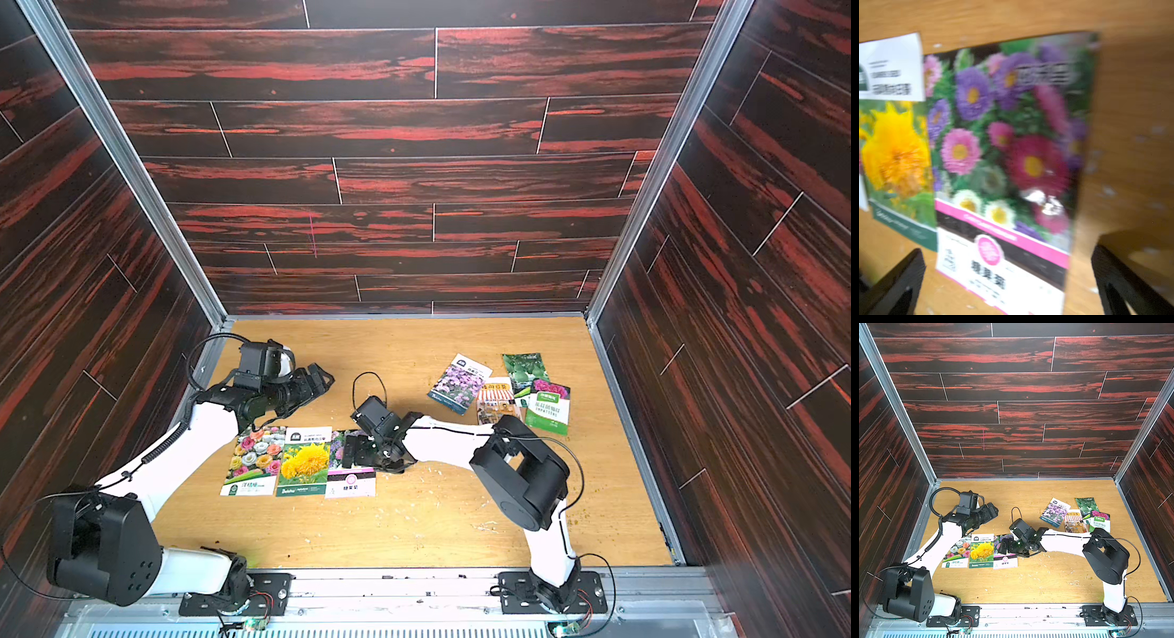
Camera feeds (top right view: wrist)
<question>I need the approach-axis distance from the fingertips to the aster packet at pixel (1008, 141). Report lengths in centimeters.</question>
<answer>3.6 cm</answer>
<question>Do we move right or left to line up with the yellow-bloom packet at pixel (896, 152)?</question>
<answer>left</answer>
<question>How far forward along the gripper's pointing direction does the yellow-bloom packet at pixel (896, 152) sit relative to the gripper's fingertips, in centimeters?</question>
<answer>8.5 cm</answer>
